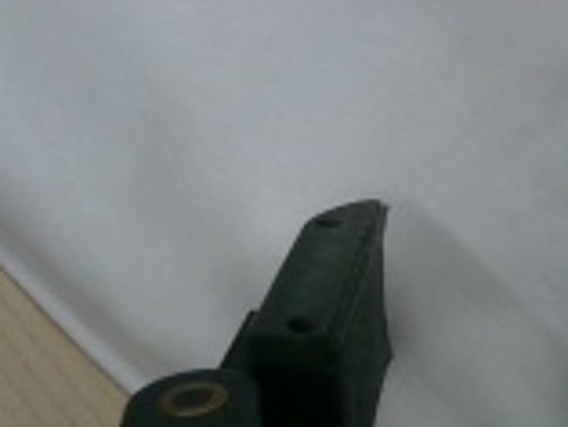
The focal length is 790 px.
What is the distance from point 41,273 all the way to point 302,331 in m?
0.06

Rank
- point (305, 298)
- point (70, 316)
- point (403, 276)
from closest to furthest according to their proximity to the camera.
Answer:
point (305, 298) < point (403, 276) < point (70, 316)

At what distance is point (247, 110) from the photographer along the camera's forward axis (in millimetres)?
130

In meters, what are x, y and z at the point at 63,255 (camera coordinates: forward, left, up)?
(0.126, 0.032, -0.006)

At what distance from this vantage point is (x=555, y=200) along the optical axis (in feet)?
0.37

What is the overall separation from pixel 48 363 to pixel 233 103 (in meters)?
0.05

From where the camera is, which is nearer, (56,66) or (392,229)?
(392,229)

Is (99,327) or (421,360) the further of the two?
(99,327)

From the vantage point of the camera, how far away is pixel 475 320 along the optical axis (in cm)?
10.3

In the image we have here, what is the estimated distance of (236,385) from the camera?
7.1cm

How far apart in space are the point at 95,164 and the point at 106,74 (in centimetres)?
1.6

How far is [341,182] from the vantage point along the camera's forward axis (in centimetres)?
12.3

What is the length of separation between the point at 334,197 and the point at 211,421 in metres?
0.06

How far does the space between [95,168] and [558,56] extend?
0.249 ft

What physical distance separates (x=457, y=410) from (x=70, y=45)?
0.09 m

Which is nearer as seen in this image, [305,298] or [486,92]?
[305,298]

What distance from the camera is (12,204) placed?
13.0 cm

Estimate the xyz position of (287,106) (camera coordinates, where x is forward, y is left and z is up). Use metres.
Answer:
(0.129, -0.001, 0.017)

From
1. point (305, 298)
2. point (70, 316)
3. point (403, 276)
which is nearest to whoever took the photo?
point (305, 298)

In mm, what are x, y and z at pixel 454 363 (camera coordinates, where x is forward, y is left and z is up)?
(97, -21, -19)

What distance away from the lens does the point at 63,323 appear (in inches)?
4.81

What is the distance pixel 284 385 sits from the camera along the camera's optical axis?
0.07 m

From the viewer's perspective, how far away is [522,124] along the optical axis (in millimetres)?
121
